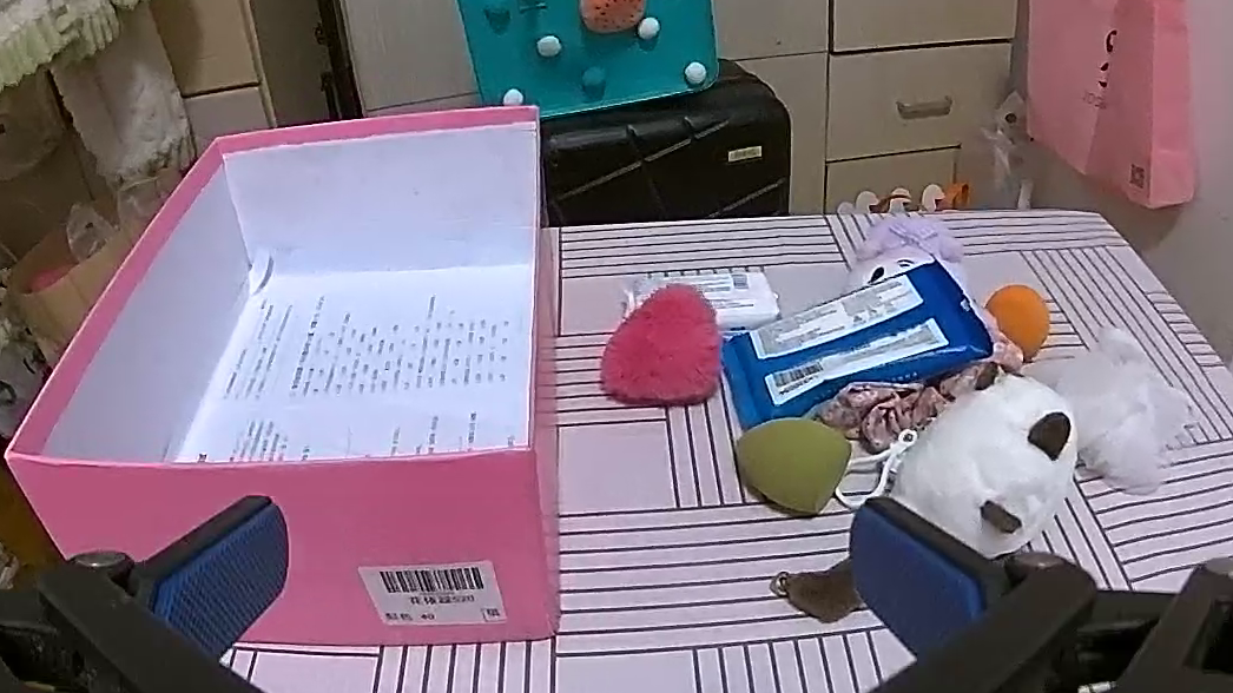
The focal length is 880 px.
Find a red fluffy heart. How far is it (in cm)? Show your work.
Location: (660, 345)
Opposite edges: (657, 406), (665, 279)
Apparent span = √((665 − 657)² + (406 − 279)²) = 127 px
Actual span ≈ 6.4 cm
Depth = focal length × actual span / apparent span = 880 × 6.4 / 127 = 44.3 cm
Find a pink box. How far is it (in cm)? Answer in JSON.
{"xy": [338, 515], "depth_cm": 27.8}
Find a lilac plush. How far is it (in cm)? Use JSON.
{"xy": [909, 244], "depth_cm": 46.6}
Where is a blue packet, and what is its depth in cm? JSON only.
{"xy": [855, 349], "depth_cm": 40.5}
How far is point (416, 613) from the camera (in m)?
0.310
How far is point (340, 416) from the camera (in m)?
0.443
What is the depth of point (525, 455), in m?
0.265
